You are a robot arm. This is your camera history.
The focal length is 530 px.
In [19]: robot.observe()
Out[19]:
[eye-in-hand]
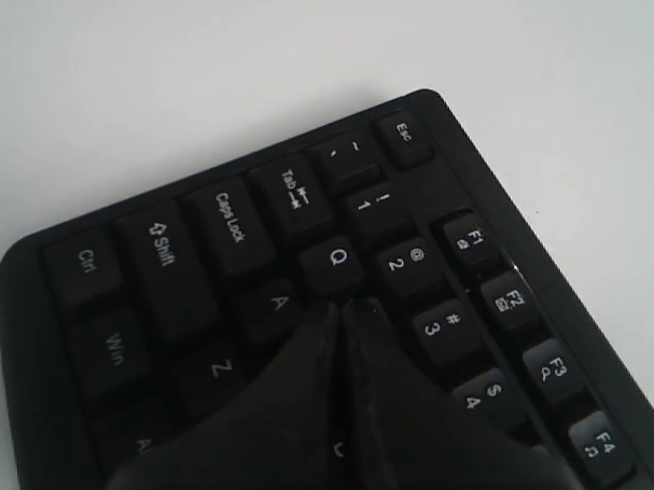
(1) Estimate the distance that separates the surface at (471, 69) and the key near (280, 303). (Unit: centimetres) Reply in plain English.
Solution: Estimated: 11.6cm.
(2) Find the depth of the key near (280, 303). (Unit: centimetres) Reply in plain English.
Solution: I'd say 13.5cm.
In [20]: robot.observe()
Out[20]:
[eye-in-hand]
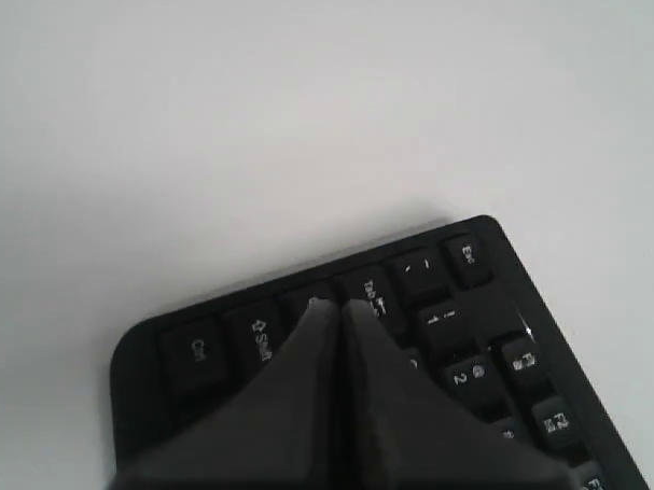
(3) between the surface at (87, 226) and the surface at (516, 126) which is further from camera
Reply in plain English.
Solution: The surface at (516, 126) lies farther out.
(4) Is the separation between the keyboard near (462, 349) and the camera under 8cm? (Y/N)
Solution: N.
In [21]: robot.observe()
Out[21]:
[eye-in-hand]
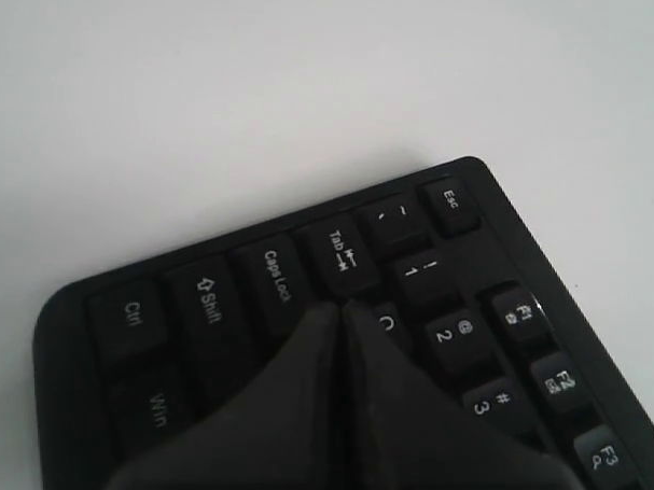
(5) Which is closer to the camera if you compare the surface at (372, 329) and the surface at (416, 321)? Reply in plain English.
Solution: The surface at (372, 329) is closer.
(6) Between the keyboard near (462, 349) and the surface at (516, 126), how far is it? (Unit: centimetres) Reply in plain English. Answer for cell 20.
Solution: Around 11.6cm.
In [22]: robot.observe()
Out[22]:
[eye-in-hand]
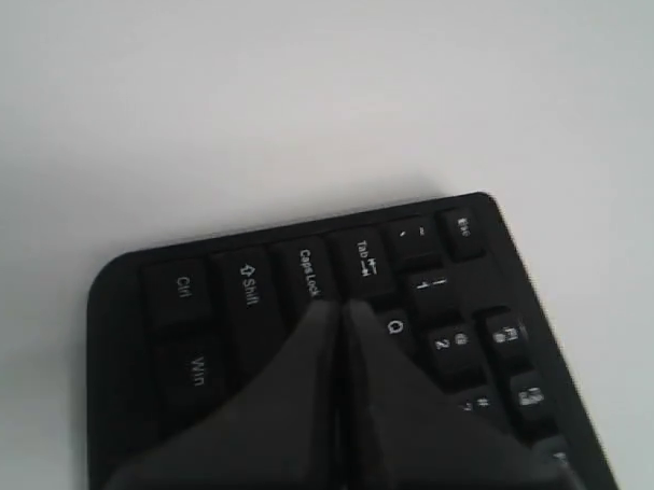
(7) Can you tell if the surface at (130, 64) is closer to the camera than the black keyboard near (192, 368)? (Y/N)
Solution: N.
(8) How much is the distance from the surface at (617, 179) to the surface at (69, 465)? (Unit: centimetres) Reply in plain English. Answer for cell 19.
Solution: Just about 17.6cm.
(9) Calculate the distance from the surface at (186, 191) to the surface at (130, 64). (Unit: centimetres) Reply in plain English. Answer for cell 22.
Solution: Roughly 5.9cm.
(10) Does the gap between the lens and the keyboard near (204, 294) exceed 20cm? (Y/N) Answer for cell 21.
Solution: N.
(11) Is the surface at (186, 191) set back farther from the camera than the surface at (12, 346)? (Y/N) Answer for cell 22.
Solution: Y.
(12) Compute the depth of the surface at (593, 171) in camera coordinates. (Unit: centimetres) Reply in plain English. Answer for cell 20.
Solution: Depth: 22.8cm.
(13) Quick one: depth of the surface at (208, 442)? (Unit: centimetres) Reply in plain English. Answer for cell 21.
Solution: Maybe 6.3cm.
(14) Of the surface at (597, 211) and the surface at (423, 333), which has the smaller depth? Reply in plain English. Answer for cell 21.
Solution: The closer one is the surface at (423, 333).
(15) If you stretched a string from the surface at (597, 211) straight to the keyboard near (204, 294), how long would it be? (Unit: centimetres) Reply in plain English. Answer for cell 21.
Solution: About 13.4cm, straight-line.
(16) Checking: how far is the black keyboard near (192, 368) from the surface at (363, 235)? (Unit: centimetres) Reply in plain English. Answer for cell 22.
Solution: My estimate is 6.6cm.
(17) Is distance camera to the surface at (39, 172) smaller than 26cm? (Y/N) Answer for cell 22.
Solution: Y.
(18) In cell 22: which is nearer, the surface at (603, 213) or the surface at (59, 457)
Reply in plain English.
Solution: The surface at (59, 457) is closer.
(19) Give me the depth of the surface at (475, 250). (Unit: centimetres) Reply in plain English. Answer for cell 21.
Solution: It's roughly 15.3cm from the lens.
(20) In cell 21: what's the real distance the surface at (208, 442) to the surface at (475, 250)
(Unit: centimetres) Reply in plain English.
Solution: Approximately 10.9cm.
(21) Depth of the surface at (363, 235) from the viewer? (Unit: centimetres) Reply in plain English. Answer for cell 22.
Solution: That's 17.2cm.
